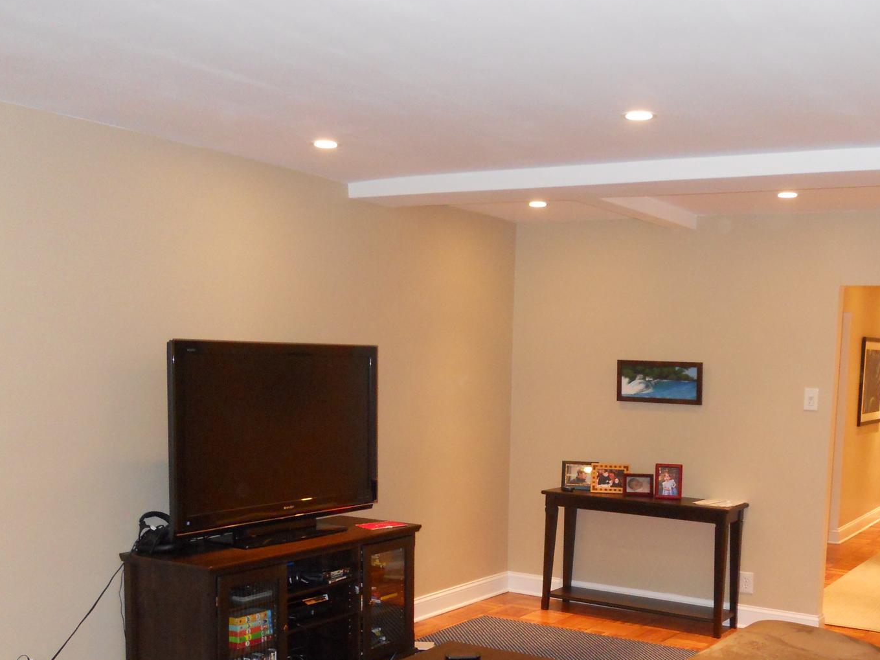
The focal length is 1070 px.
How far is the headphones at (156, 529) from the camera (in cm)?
441.0
